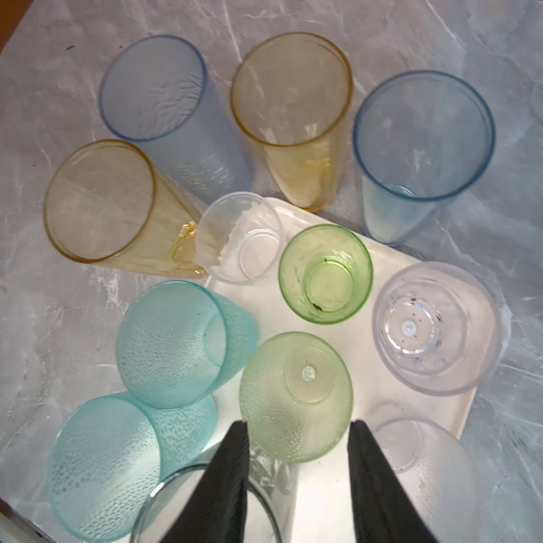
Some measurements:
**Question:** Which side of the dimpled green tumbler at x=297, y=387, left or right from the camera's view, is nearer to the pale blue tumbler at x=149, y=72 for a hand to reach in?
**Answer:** left

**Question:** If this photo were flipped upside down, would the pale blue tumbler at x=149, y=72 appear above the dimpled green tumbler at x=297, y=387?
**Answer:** no

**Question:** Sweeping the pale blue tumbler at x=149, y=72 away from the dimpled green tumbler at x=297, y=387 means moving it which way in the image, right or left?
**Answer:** left

